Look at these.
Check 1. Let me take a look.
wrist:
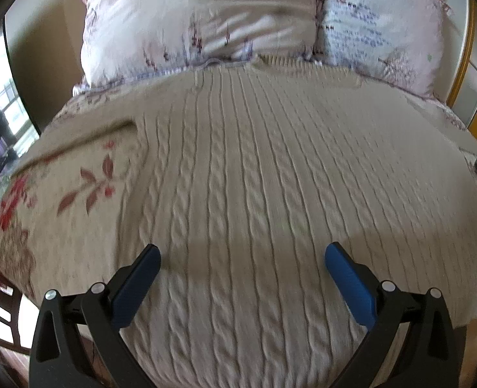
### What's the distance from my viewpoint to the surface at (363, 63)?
0.305 metres

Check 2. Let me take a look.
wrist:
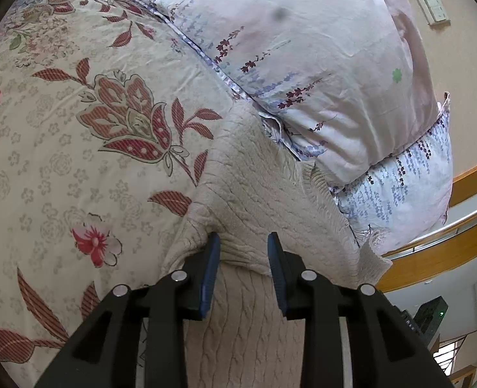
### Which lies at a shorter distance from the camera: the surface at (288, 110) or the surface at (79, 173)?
The surface at (79, 173)

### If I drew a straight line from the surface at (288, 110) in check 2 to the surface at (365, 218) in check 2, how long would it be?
0.349 metres

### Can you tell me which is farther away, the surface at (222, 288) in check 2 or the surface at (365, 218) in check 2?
The surface at (365, 218) in check 2

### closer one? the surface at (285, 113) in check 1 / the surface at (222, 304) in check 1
The surface at (222, 304) in check 1

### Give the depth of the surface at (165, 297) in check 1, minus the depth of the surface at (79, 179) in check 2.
0.020 metres

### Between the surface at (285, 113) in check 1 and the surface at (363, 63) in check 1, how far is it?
0.316 metres

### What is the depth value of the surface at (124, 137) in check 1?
0.201 metres

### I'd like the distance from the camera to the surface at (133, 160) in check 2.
0.107 metres

